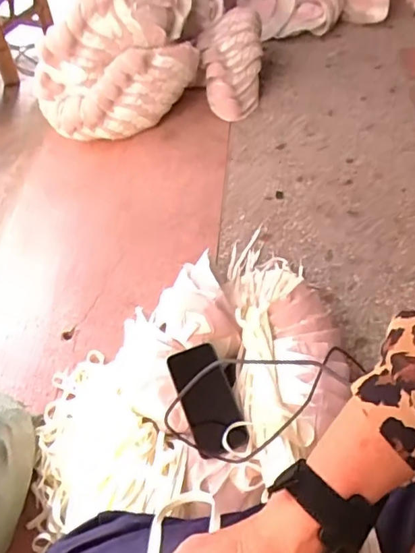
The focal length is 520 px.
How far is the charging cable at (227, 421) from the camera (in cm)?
81.5
